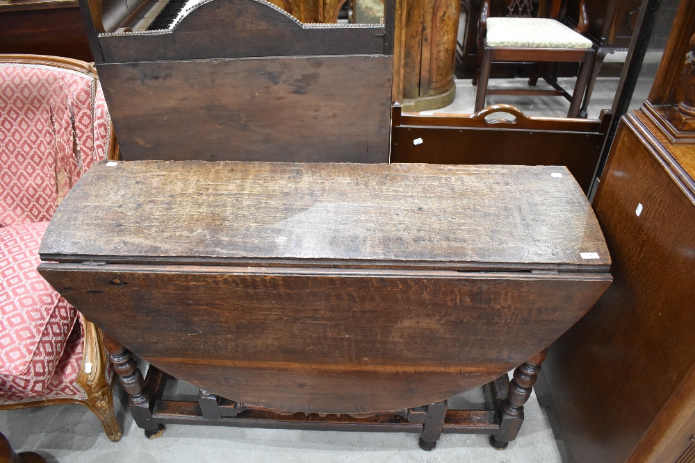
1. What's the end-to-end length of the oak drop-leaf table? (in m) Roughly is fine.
1.3 m
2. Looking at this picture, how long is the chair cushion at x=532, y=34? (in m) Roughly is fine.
0.5 m
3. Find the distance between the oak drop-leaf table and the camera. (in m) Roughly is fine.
1.5 m
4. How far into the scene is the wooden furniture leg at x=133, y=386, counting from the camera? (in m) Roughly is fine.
1.8 m
